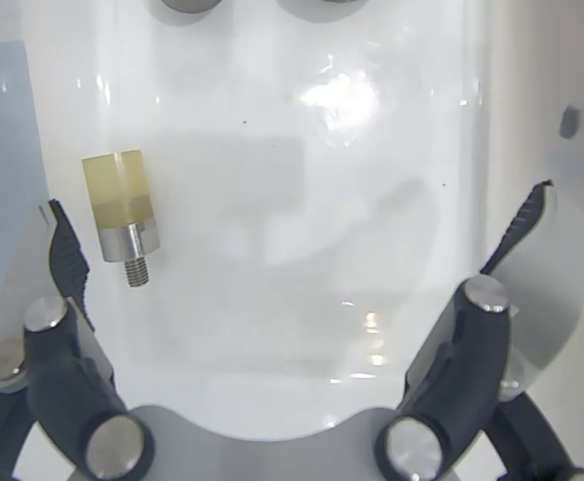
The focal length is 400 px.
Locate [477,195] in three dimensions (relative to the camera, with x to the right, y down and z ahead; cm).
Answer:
(8.1, -2.0, 17.3)

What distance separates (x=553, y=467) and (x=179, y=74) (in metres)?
0.177

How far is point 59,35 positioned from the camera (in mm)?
163

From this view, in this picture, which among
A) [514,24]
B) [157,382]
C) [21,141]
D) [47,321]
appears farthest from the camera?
[157,382]

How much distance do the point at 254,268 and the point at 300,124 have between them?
2.75 inches

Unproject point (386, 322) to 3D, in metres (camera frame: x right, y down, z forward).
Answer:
(0.043, 0.038, 0.193)

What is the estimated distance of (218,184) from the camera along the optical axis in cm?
17.9

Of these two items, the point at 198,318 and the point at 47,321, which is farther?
the point at 198,318

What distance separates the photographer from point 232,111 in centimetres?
17.0

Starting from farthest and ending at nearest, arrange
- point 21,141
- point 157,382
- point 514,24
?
point 157,382 → point 21,141 → point 514,24

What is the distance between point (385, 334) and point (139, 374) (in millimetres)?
124

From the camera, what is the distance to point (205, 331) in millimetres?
200

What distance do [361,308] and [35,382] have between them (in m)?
0.141

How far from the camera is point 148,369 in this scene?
0.209 m

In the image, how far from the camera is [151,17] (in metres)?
0.160

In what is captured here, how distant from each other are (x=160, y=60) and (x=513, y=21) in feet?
0.495

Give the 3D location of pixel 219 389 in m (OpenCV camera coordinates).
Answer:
(-0.037, 0.073, 0.209)

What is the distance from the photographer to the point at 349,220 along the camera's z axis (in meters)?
0.181

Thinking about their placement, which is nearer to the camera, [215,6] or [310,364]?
[215,6]

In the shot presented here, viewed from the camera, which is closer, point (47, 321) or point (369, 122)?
point (47, 321)

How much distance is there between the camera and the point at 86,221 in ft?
0.616

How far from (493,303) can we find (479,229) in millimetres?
105

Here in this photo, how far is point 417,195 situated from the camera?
17.6cm
